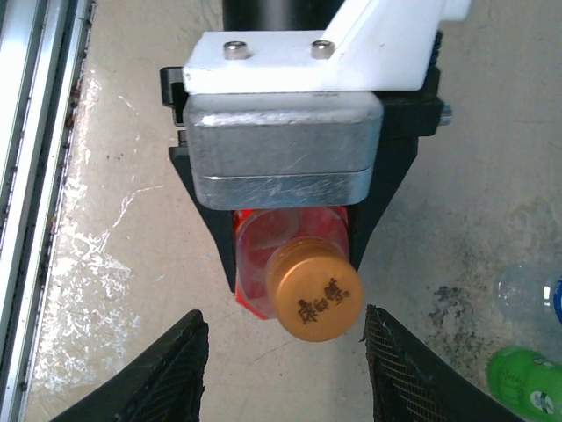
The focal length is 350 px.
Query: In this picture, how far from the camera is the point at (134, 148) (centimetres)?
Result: Roughly 30.9 centimetres.
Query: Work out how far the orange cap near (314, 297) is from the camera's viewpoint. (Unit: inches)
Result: 4.2 inches or so.
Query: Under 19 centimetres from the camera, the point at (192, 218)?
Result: no
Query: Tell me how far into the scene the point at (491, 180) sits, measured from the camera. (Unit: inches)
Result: About 15.7 inches.
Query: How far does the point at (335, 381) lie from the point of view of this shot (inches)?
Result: 13.3 inches or so.
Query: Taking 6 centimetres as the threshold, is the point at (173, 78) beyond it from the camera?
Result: yes
